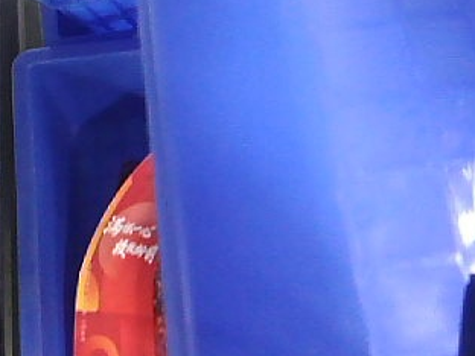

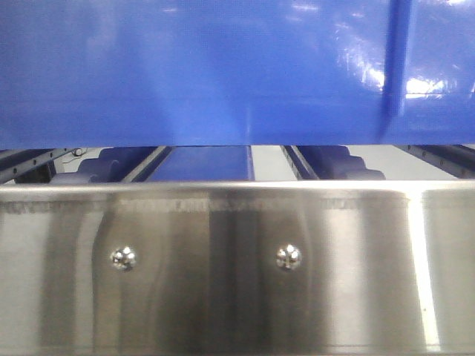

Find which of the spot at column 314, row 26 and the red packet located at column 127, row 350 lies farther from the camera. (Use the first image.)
The red packet located at column 127, row 350.
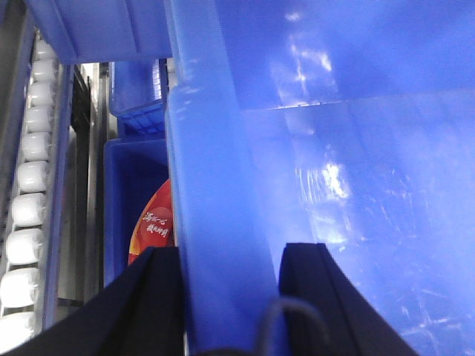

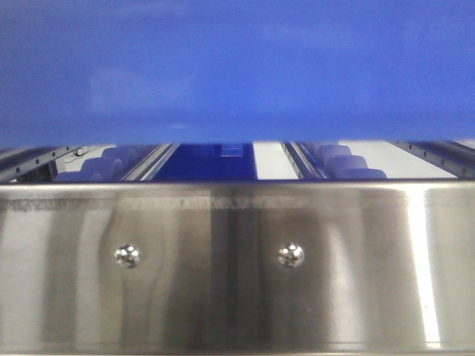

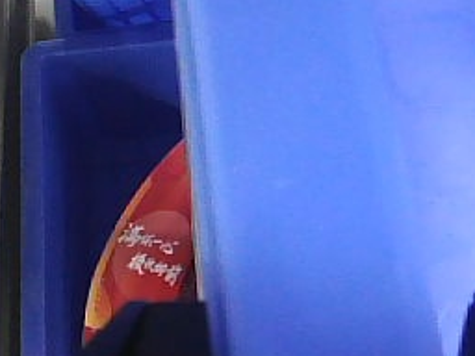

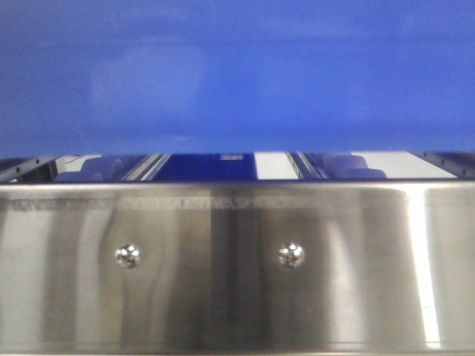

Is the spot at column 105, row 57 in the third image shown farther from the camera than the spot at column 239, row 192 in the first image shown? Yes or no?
Yes.
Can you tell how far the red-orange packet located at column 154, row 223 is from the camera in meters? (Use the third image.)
0.795 m.
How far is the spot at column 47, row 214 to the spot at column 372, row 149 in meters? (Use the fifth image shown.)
0.718 m.
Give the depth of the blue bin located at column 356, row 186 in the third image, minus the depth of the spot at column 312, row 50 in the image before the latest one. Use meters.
0.180 m.
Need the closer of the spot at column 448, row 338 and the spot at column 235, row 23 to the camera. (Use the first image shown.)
The spot at column 235, row 23.
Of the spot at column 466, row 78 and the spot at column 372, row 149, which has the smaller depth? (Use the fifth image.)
The spot at column 372, row 149.
